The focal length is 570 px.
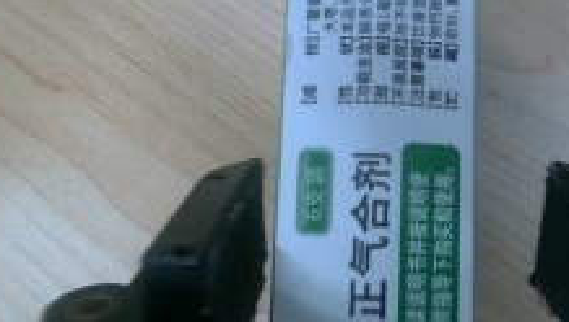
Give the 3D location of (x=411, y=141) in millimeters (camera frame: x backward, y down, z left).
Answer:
(-96, -3, -22)

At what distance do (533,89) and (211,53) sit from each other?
100mm

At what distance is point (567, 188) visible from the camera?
8.9 cm

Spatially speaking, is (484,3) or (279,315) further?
(484,3)

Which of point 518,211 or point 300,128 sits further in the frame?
point 518,211

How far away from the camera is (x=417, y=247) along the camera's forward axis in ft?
0.301

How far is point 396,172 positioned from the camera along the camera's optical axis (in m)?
0.095

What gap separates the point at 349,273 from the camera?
0.303ft

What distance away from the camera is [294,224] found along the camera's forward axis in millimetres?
95

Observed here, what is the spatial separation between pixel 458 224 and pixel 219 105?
3.98 inches

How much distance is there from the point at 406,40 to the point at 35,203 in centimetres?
13.1

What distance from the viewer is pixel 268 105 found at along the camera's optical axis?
0.175 metres

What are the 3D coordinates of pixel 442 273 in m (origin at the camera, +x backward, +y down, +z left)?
(-0.091, 0.019, -0.026)

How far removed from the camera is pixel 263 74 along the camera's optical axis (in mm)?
176

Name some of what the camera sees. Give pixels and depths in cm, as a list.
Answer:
- carton (378, 190): 9.5 cm

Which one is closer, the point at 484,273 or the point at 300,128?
the point at 300,128

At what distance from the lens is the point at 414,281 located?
91mm

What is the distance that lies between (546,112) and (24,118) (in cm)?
16.0
